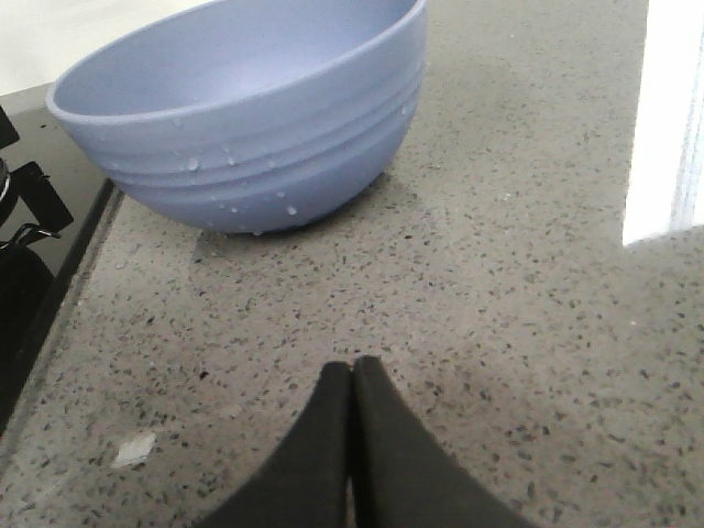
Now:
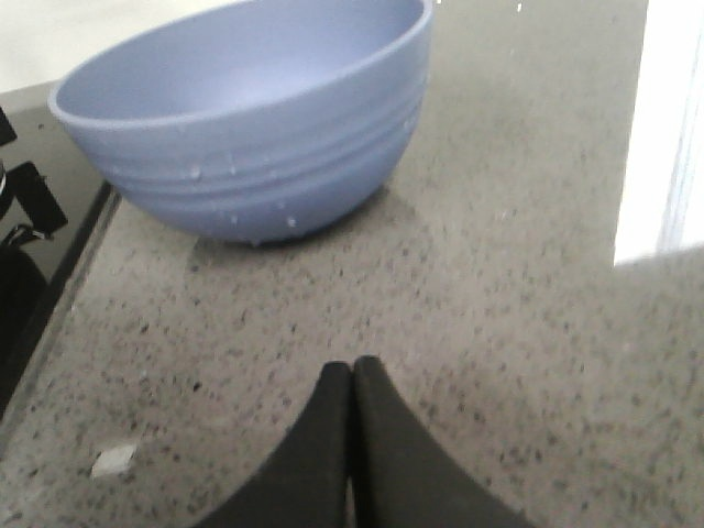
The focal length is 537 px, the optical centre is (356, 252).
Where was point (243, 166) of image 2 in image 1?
[243, 153]
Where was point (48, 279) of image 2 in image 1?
[55, 276]
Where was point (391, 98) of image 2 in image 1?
[388, 80]
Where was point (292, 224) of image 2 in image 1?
[293, 213]
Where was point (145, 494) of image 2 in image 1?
[155, 480]
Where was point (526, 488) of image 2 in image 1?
[534, 464]
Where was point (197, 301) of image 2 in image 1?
[201, 292]
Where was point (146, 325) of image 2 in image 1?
[152, 317]
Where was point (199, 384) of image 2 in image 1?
[206, 372]
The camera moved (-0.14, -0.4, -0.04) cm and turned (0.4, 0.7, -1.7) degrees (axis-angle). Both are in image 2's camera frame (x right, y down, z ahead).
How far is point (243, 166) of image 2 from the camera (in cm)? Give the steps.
Same point in image 1: (243, 153)
Lens distortion: small
With the camera's turn undone = (243, 153) rotated by (-0.4, -0.7, 1.7) degrees = (239, 153)
Shift in y = 153 − 166 = -13 px
Pixels from centre = 153 − 252 = -99 px
Depth = (focal length × move down − pixels from centre × move ahead) ÷ shift = (537 × (-0.4) − (-99) × (-0.04)) ÷ (-13) = (-214.8 − 3.96) ÷ (-13) = -218.76 ÷ (-13) = 16.8 cm
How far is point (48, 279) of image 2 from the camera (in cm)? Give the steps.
Same point in image 1: (55, 276)
Lens distortion: small
With the camera's turn undone = (55, 276) rotated by (-0.4, -0.7, 1.7) degrees = (46, 271)
Shift in y = 271 − 279 = -8 px, too small to triangulate
Estimated depth ≈ 23.2 cm
